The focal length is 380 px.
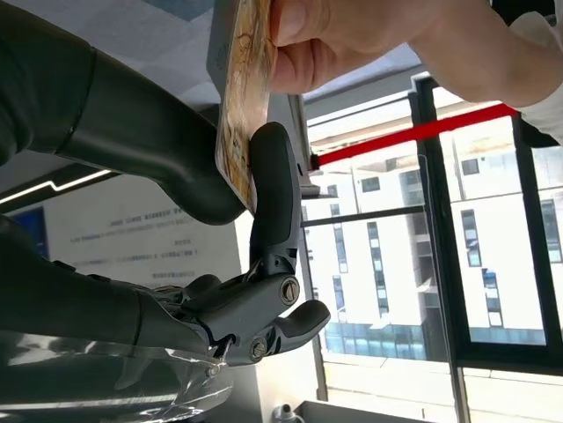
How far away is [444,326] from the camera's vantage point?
11.073ft

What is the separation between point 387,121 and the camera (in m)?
3.765

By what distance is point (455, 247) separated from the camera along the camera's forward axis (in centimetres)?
341.4

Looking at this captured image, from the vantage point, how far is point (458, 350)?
3.345 meters

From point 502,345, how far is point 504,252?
0.774 meters

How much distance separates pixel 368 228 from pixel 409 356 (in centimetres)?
127.4

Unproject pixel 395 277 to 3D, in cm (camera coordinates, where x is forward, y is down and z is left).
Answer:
(372.2, 63.6, -109.6)

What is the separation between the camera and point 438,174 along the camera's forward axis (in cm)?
348.7

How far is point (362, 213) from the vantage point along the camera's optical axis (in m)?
3.914

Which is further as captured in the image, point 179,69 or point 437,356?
point 437,356

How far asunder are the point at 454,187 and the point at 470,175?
157 millimetres

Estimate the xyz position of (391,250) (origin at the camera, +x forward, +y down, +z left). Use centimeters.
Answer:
(374.8, 38.3, -106.0)

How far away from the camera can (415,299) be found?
3.629 meters

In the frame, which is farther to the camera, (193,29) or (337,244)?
(337,244)

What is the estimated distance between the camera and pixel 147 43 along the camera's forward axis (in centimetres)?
214.9

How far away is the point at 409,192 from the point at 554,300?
4.657ft

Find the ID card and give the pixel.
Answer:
(244, 106)

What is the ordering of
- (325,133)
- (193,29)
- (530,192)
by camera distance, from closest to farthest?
(193,29) < (530,192) < (325,133)
